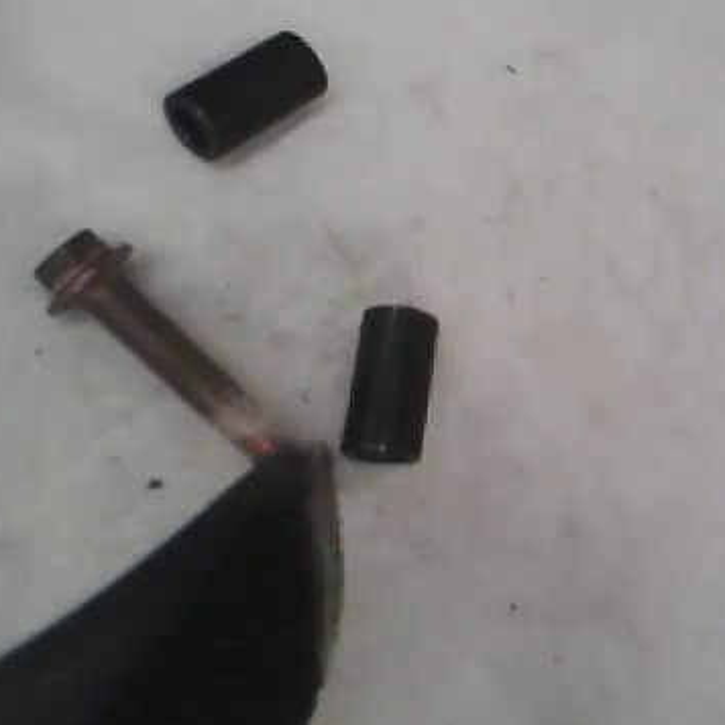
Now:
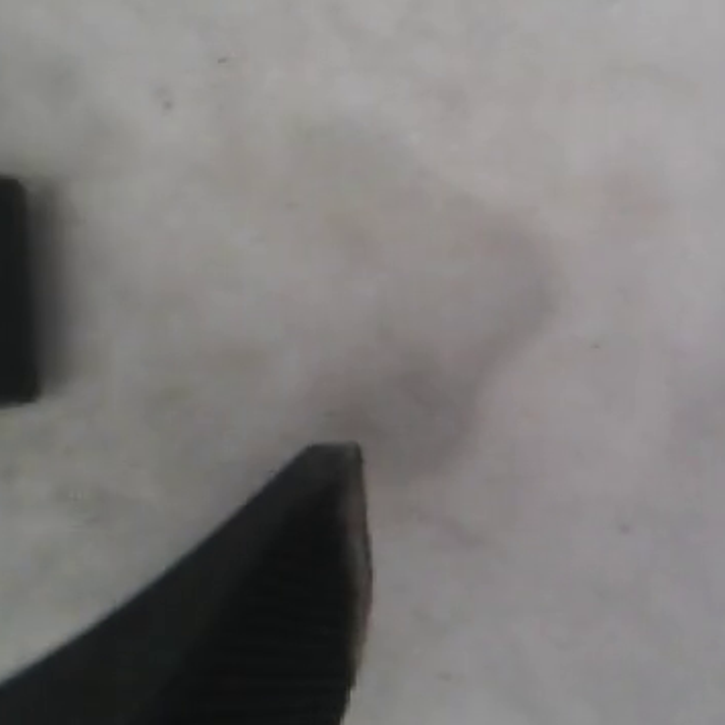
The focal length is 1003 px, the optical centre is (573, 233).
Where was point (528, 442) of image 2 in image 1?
[685, 581]
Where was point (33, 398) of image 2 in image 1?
[415, 462]
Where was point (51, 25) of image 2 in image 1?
[459, 238]
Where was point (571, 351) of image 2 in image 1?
[720, 523]
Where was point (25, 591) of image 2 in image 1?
[378, 590]
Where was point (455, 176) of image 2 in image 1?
[664, 383]
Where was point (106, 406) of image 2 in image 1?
[444, 480]
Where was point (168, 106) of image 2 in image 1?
[510, 300]
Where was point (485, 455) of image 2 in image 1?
[658, 582]
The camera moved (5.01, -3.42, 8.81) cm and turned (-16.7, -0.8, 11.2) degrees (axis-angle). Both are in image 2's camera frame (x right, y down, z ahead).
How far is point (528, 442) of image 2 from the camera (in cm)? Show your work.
In image 1: (685, 581)
Lens distortion: small
Corrected for the turn = (685, 581) rotated by (16.7, 0.8, -11.2) degrees = (728, 250)
Shift in x = 728 - 528 = 200 px
Pixels from centre = 728 - 573 = 155 px
Depth = (focal length * move right - pixels from centre * move ahead) / shift = (1003 * 5.01 - 155 * 8.81) / 200 = (5025.03 - 1365.55) / 200 = 3659.48 / 200 = 18.3 cm
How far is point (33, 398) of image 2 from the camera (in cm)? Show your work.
In image 1: (415, 462)
Lens distortion: small
Corrected for the turn = (415, 462) rotated by (16.7, 0.8, -11.2) degrees = (451, 191)
Shift in x = 451 - 33 = 418 px
Pixels from centre = 451 - 573 = -122 px
Depth = (focal length * move right - pixels from centre * move ahead) / shift = (1003 * 5.01 - (-122) * 8.81) / 418 = (5025.03 - (-1074.82)) / 418 = 6099.85 / 418 = 14.6 cm
